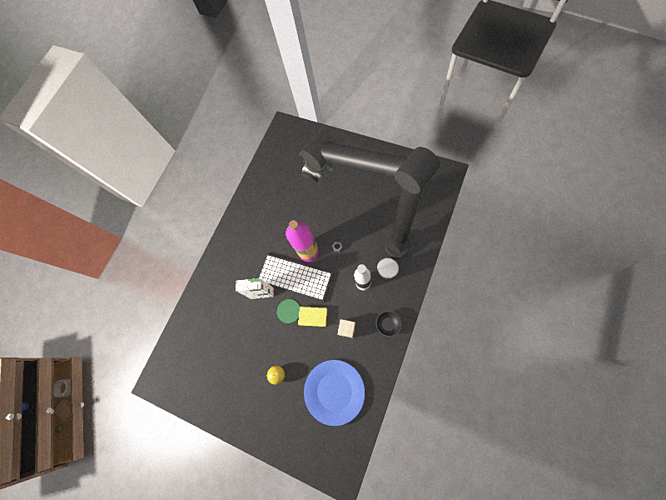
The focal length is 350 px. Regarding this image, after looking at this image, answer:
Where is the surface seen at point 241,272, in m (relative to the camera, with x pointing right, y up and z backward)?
(-0.388, -0.097, -1.484)

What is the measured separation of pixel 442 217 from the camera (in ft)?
4.80

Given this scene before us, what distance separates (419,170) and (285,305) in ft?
2.72

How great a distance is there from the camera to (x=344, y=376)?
1311mm

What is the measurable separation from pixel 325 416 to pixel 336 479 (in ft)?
0.68

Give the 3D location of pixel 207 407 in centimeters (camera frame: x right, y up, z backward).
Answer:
(-47.9, -60.0, -133.4)

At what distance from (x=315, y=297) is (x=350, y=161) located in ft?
2.12

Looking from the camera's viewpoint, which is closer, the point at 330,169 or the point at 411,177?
the point at 411,177

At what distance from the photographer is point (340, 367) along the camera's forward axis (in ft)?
4.31

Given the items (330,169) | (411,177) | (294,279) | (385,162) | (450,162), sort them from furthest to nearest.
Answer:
1. (450,162)
2. (294,279)
3. (330,169)
4. (385,162)
5. (411,177)

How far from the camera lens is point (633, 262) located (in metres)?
1.91

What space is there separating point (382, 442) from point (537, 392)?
82.5cm

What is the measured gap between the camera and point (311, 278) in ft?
4.68

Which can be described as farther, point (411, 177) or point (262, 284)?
point (262, 284)

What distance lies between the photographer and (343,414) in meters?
1.27

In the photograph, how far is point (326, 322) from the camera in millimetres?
1381

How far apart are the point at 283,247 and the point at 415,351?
949mm

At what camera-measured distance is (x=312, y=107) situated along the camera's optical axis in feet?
7.20

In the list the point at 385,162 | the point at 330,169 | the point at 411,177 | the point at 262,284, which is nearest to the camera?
the point at 411,177

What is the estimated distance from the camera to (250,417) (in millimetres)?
1307

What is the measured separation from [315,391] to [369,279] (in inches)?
18.27

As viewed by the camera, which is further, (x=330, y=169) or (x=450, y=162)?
(x=450, y=162)

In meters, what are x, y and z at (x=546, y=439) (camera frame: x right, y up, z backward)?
(1.044, -0.926, -1.706)
